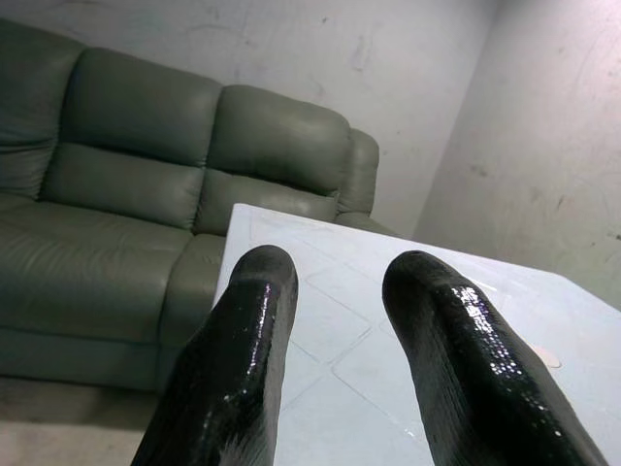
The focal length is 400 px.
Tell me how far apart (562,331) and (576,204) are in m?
0.700

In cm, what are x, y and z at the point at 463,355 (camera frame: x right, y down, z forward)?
(2.4, 2.1, 6.4)

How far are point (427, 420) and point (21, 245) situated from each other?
3.541 ft

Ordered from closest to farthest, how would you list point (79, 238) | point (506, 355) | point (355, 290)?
1. point (506, 355)
2. point (355, 290)
3. point (79, 238)

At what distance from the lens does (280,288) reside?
81mm

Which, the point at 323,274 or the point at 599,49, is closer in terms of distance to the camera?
the point at 323,274

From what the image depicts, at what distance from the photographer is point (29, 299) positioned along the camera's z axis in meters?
0.863

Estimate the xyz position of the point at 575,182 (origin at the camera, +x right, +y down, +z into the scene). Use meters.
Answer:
(0.748, -0.138, 1.139)

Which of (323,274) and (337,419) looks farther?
(323,274)

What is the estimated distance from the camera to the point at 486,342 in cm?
6.4

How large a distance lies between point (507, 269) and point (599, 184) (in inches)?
19.37

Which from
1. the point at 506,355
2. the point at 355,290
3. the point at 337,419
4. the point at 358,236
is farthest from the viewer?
the point at 358,236

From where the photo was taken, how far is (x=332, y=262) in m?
0.585

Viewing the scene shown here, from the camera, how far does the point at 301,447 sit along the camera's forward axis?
0.802 feet

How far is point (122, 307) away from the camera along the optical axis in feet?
2.954

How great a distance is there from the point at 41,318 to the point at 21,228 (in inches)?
9.65

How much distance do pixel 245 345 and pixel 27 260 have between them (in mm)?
1034

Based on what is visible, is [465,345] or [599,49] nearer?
[465,345]

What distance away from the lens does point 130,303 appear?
2.961ft

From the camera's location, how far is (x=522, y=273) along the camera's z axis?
81.5 centimetres

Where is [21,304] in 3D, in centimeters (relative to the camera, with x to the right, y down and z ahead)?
(-65.9, 16.6, 86.4)

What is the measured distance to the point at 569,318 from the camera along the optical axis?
2.091 feet

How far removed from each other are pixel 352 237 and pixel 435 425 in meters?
0.675
